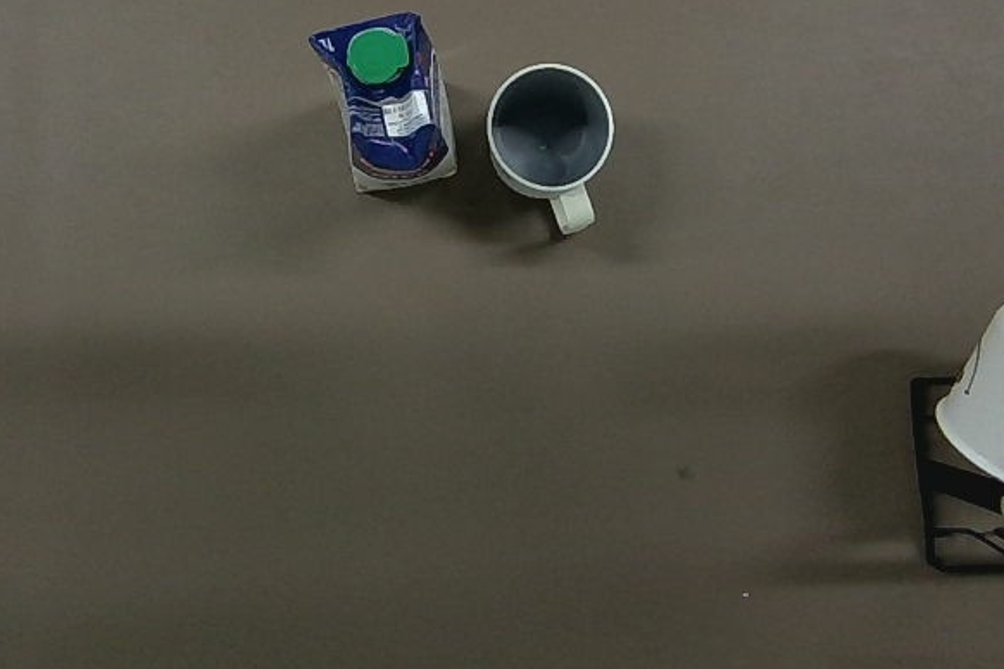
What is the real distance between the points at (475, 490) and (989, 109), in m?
0.461
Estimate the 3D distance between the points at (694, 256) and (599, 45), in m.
0.168
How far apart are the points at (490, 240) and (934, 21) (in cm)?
36.6
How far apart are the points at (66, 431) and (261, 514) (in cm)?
15.1
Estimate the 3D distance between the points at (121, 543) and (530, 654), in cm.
29.6
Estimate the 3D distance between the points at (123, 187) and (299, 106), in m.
0.140
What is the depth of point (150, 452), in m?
0.838
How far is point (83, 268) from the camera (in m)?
0.850
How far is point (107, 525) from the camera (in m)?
0.833
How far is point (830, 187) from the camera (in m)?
0.852
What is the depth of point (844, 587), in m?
0.822
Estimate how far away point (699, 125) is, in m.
0.859
